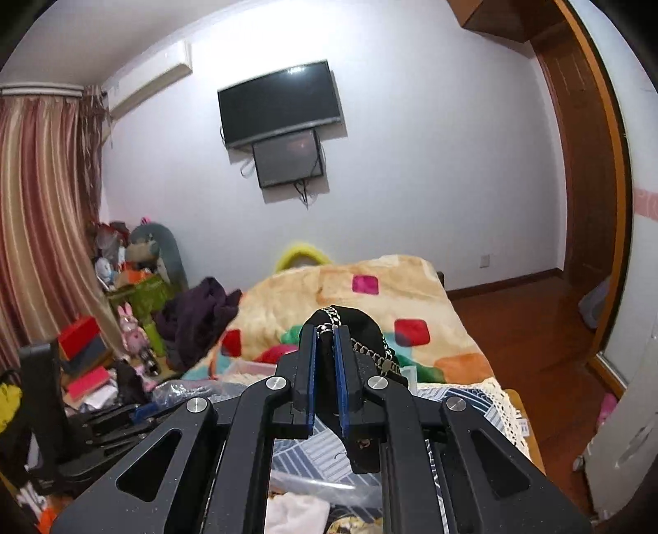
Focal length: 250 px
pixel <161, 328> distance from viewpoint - 0.86 meters
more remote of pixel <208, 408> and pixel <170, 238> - Pixel <170, 238>
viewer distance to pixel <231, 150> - 1.41 meters
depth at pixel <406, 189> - 1.42 meters
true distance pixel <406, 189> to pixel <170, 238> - 1.59 meters
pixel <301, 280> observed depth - 0.85 meters
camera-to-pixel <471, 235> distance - 1.48 meters
